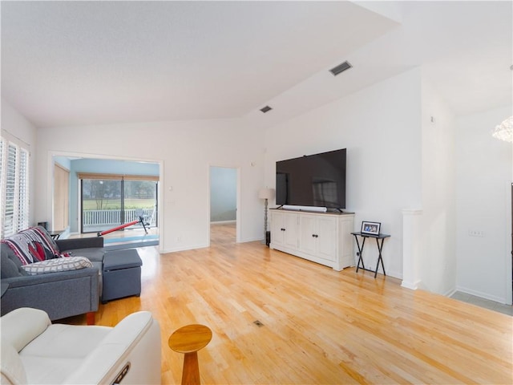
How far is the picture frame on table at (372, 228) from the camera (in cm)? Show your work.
Opposite edges: (361, 227), (380, 229)
Actual size ≈ 31.5 cm
Apparent size = √((380 − 361)² + (229 − 227)²) = 19 px
Focal length ≈ 230 px
Depth = focal length × actual size / apparent size = 230 × 31.5 / 19 = 381.3 cm
